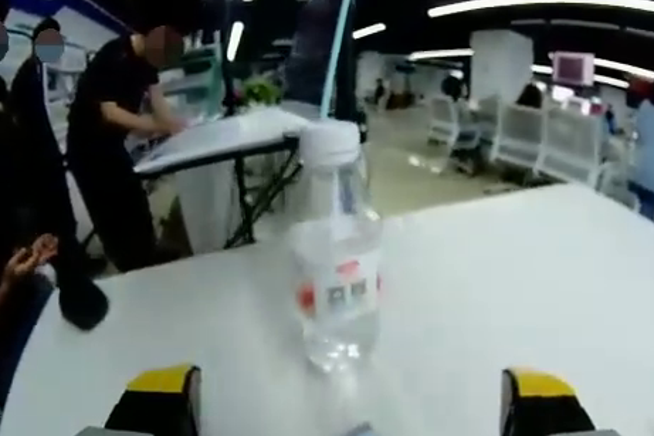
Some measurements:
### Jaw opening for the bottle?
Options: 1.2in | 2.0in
2.0in

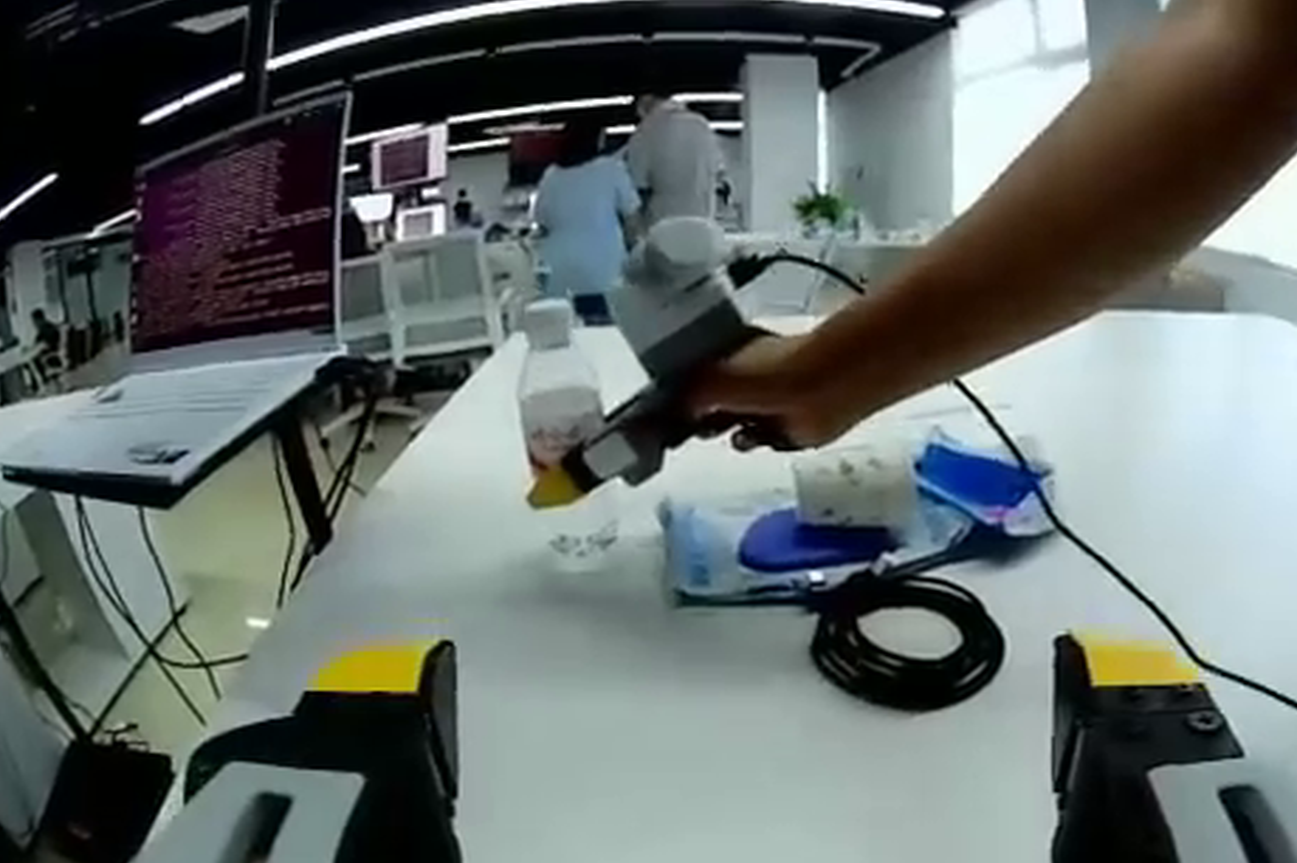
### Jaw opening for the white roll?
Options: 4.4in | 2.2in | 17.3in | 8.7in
2.2in

